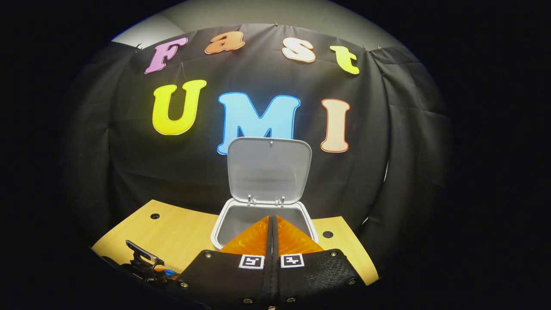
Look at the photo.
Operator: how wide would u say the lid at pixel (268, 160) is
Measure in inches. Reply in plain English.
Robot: 7.7 inches or so.
